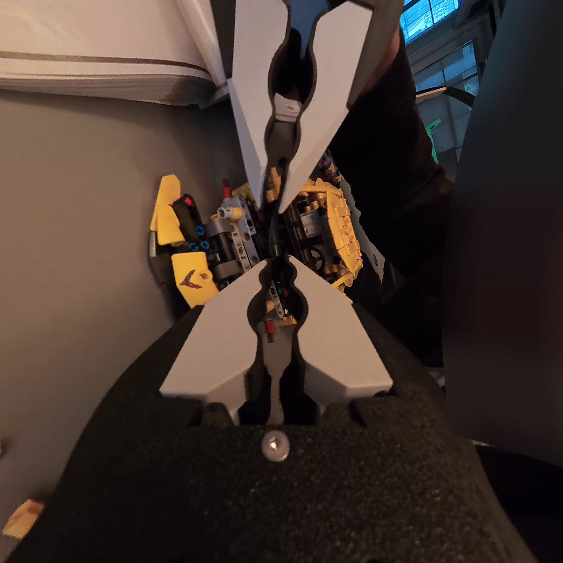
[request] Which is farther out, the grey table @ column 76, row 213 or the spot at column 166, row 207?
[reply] the spot at column 166, row 207
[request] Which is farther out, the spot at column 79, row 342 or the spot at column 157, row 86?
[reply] the spot at column 157, row 86
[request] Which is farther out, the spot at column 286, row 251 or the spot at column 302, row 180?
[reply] the spot at column 286, row 251
